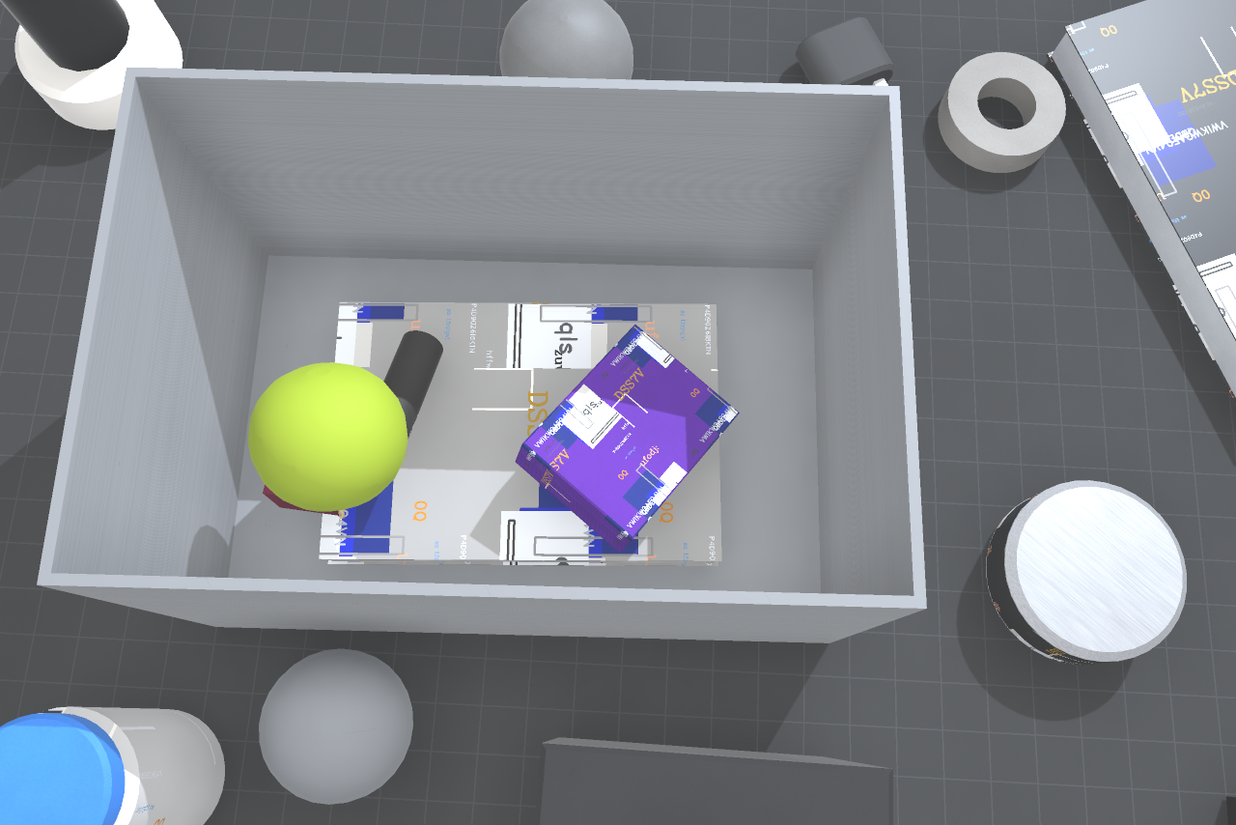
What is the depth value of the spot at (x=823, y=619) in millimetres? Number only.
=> 409
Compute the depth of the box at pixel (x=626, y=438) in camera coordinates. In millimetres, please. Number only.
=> 496
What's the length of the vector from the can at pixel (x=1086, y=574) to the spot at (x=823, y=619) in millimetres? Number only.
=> 167
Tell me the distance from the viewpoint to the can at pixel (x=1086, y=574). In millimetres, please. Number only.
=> 500
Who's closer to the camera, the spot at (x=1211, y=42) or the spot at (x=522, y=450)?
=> spot at (x=522, y=450)
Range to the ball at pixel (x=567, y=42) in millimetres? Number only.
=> 538
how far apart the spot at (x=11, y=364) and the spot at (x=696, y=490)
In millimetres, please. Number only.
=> 363
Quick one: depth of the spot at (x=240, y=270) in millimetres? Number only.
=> 536
